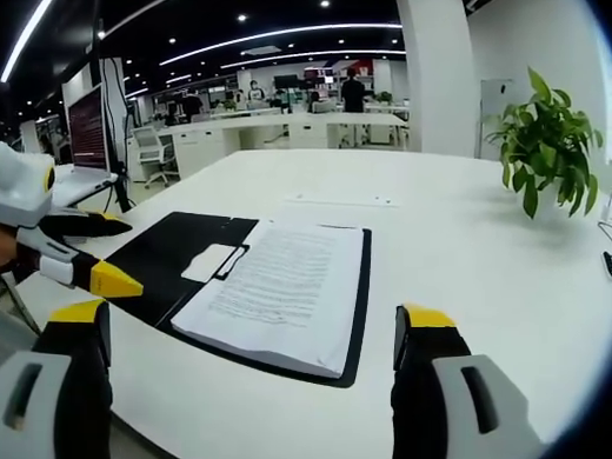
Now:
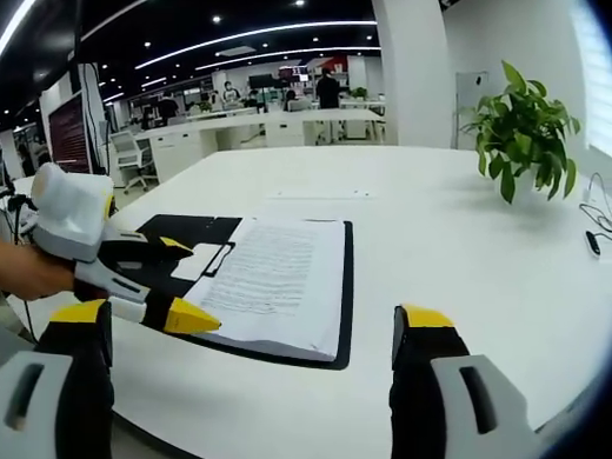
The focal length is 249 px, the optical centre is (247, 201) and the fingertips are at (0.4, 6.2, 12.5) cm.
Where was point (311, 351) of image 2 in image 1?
[317, 367]
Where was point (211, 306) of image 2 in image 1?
[218, 311]
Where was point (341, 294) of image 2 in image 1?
[355, 307]
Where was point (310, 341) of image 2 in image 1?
[317, 356]
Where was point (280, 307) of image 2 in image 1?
[291, 317]
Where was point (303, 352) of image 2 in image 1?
[308, 367]
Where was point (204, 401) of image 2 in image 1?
[202, 409]
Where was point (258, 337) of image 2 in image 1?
[264, 347]
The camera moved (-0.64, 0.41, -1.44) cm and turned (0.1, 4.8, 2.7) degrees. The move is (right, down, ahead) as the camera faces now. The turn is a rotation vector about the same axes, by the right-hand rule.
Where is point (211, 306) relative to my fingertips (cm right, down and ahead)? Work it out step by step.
Match in image 1: (218, 311)
Lens distortion: small
Corrected for the turn = (218, 311) rotated by (-0.1, -4.8, -2.7) degrees = (202, 315)
Shift in x = 202 − 211 = -9 px, too small to triangulate
Depth by eye ≈ 30.8 cm
Right of the camera ≈ -4.9 cm
Down from the camera ≈ 14.0 cm
From the fingertips = (right, down, depth) − fingertips = (-4.9, 14.0, 30.8) − (0.4, 6.2, 12.5) = (-5.3, 7.8, 18.3) cm
Would closing now pinch that exact spot? no
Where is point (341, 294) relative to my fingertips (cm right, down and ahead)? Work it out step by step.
Match in image 1: (355, 307)
Lens distortion: too large to triangulate
Depth by eye ≈ 29.1 cm
Right of the camera ≈ 12.2 cm
Down from the camera ≈ 12.1 cm
From the fingertips = (right, down, depth) − fingertips = (12.2, 12.1, 29.1) − (0.4, 6.2, 12.5) = (11.8, 5.9, 16.6) cm
Would closing now pinch that exact spot? no
